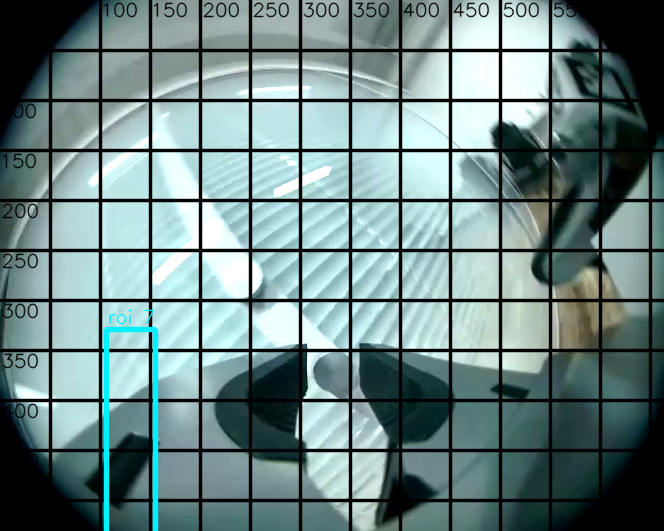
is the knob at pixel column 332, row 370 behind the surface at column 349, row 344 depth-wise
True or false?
false
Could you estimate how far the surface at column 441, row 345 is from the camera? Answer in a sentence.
The surface at column 441, row 345 sits about 172 millimeters away.
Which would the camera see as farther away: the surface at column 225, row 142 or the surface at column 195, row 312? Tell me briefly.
The surface at column 225, row 142, by depth.
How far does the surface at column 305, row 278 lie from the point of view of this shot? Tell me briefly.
Approximately 168 millimeters.
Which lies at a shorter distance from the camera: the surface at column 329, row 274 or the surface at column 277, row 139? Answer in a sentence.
The surface at column 329, row 274 is closer.
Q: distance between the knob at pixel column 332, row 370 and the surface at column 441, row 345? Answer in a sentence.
It comes to 164 millimeters.
